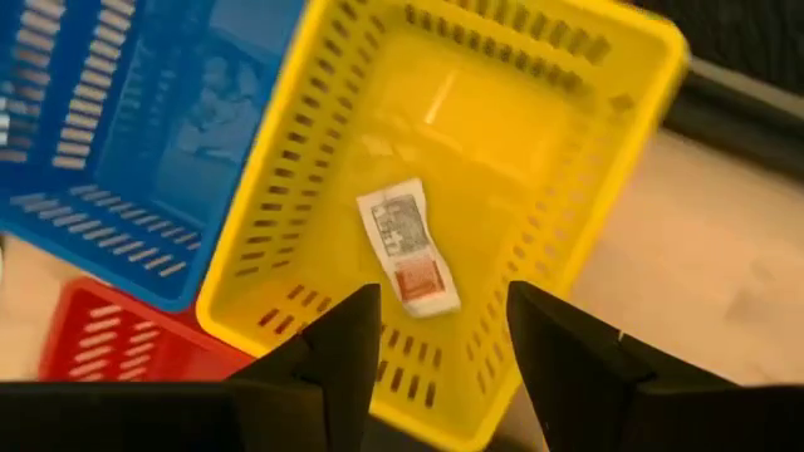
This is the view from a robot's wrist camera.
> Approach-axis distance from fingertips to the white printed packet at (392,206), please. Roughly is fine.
3 in
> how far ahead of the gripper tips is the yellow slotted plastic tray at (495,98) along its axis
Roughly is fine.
3 in
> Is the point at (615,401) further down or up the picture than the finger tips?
Down
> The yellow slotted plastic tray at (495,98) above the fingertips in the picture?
Yep
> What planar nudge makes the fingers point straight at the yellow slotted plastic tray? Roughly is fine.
Right 1 in; up 2 in
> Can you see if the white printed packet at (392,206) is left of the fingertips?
Yep
